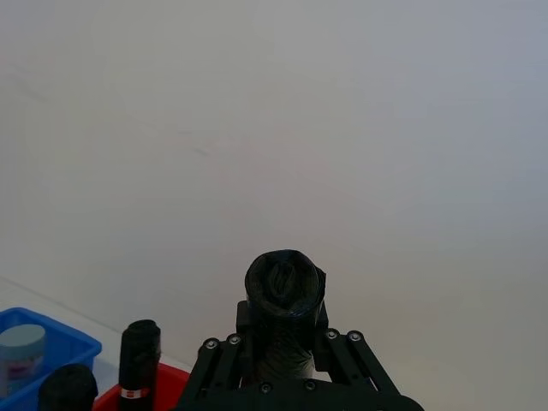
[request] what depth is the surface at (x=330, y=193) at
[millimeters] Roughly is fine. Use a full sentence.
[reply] In this image, the depth of the surface at (x=330, y=193) is roughly 427 mm.
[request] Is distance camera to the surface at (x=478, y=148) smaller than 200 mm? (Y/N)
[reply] N.
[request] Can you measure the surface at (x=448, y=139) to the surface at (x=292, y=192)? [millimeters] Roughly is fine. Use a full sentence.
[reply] Taking depth into account, the surface at (x=448, y=139) and the surface at (x=292, y=192) are 192 mm apart.
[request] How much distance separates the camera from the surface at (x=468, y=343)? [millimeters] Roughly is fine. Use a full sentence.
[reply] The surface at (x=468, y=343) lies at roughly 386 mm from the camera.
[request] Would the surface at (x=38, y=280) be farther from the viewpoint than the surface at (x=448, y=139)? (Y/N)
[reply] Y.
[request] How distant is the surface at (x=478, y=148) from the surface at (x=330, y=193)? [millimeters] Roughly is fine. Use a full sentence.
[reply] The surface at (x=330, y=193) and the surface at (x=478, y=148) are 169 mm apart.
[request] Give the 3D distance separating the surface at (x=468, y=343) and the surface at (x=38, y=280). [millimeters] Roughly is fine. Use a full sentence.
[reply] The distance separating the surface at (x=468, y=343) and the surface at (x=38, y=280) is roughly 750 mm.
